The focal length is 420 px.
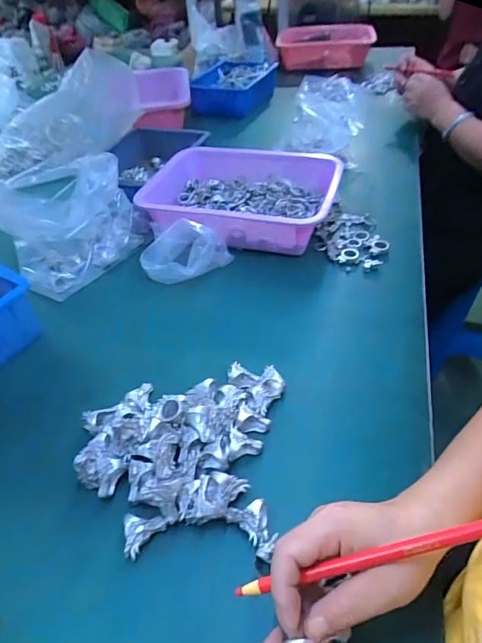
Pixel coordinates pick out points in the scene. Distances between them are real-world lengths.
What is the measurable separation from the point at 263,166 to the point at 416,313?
0.361 m

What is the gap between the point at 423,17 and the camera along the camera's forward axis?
1.211 m

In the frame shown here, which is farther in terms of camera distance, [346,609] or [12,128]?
[12,128]

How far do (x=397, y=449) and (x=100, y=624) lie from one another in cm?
30.2

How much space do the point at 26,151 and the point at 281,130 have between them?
0.552 metres

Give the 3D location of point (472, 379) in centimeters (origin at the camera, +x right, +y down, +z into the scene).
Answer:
(60.3, 15.2, 110.0)

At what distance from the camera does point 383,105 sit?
88.6cm

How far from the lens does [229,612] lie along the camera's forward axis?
1.088 feet

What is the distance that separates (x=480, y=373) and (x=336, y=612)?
1.021 metres

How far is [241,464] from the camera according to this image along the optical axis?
41.4cm

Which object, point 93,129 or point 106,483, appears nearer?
point 106,483

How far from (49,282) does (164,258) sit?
174 millimetres

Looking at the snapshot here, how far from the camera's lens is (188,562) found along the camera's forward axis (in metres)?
0.356

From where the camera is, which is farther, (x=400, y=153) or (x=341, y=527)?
(x=400, y=153)

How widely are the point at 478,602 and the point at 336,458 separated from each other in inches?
7.47

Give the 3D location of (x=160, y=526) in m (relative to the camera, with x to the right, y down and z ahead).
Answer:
(-0.071, 0.179, 0.368)

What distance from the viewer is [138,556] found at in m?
0.356

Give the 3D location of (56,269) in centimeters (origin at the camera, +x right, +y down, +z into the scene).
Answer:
(-28.5, -8.0, 65.1)

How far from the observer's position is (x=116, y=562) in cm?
35.6

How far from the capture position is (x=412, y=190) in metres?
0.730

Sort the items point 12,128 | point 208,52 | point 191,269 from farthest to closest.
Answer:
point 208,52, point 12,128, point 191,269

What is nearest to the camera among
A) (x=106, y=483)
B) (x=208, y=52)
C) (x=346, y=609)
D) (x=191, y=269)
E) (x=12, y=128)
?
(x=346, y=609)

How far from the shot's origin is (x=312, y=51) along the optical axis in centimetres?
95.8
